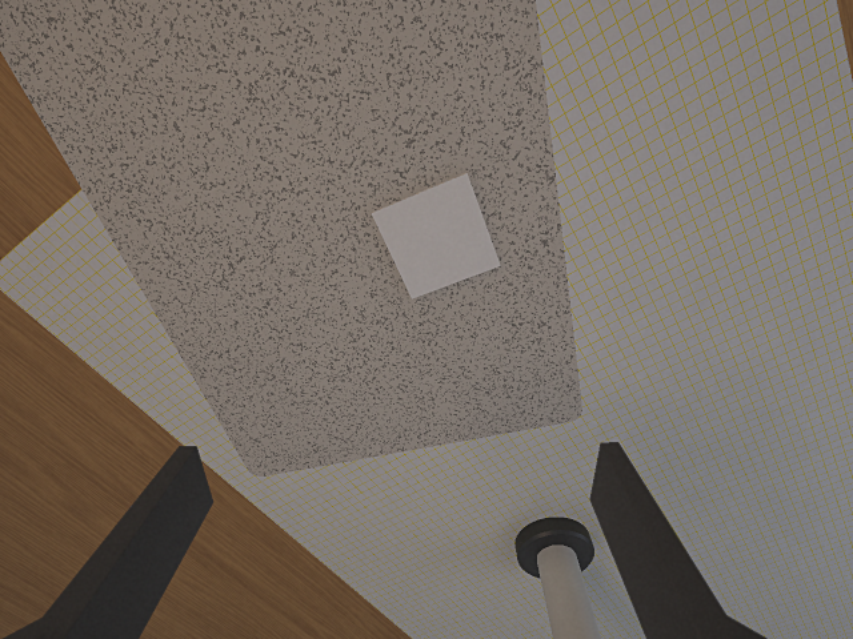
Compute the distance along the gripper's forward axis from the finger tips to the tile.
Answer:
Around 0.262 m.
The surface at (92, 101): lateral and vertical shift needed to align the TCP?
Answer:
Left by 0.236 m, up by 0.097 m.
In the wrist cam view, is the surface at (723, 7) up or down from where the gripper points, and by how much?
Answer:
Up by 0.152 m.
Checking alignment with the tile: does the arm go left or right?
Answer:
Right.
